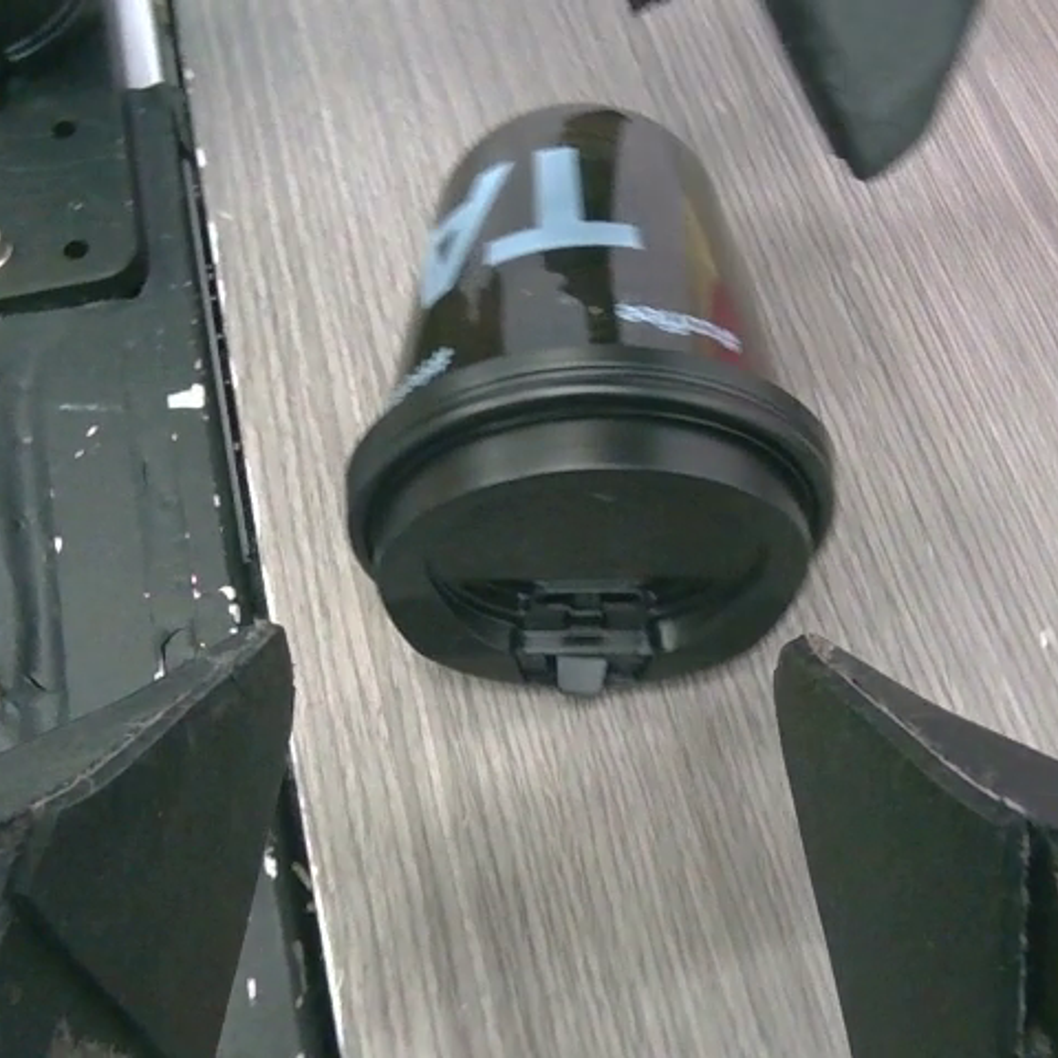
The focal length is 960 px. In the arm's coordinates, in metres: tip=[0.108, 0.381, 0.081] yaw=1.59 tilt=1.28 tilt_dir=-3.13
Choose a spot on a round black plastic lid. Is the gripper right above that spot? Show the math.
Round black plastic lid: pixel (591, 505)
Where the gripper would land: (526, 742)
Gap right in the image ~ 0.010 m
Gap up in the image ~ 0.024 m
Image right, in the arm's axes = (cos(yaw), sin(yaw)) = (cos(1.59), sin(1.59)) = (-0.019, 1.000)
Image up, in the arm's axes = (-sin(yaw), cos(yaw)) = (-1.000, -0.019)
Move = gap right * image right + gap up * image up = 0.010 * (-0.019, 1.000) + 0.024 * (-1.000, -0.019) = (-0.024, 0.010) m
Goal = tip + move = (0.108, 0.381) + (-0.024, 0.010) = (0.084, 0.391) m
Length of the move = sqrt((-0.024)**2 + 0.010**2) = 0.026 m
Lined up (within 0.02 m)? 0.026 >= 0.02, so no
